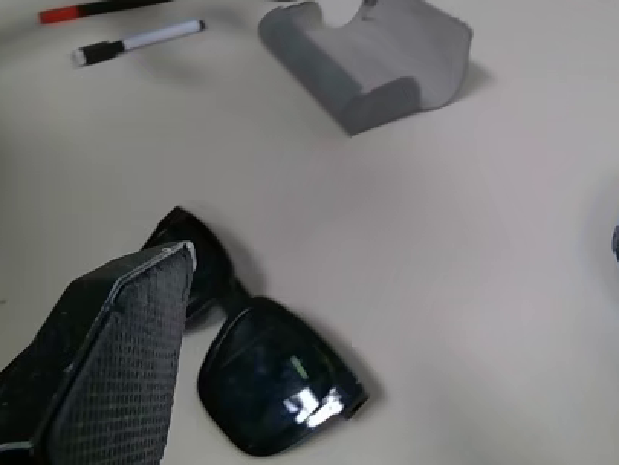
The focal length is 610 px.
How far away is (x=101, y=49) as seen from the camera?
0.473 m

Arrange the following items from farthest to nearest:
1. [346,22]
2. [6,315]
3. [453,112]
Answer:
1. [346,22]
2. [453,112]
3. [6,315]

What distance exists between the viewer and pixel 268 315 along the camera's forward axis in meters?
0.253

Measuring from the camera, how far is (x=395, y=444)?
0.746ft

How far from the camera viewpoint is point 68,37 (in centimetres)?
51.3

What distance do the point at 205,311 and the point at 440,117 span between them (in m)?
0.206

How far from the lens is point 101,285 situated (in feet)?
0.248

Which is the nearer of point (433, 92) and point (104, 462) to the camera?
point (104, 462)

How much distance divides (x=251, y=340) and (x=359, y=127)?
0.177 metres

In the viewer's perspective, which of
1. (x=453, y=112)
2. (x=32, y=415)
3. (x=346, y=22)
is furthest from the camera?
(x=346, y=22)

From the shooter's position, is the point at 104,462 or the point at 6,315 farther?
the point at 6,315

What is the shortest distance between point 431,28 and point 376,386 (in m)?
0.268

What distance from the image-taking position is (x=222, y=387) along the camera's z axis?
0.796ft

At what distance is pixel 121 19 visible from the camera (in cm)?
53.5

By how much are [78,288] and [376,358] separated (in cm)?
19.6

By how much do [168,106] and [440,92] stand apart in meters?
0.186

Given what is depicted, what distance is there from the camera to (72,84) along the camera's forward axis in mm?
450

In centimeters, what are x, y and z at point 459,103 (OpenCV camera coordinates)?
(10.0, -8.6, 39.6)

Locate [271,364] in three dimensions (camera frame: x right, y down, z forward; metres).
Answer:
(-0.014, 0.052, 0.240)

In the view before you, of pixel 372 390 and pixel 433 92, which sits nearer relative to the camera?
pixel 372 390

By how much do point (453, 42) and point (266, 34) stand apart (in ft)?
0.473

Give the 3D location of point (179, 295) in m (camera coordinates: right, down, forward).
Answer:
(-0.019, 0.010, 0.093)

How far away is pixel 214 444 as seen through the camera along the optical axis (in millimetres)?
236
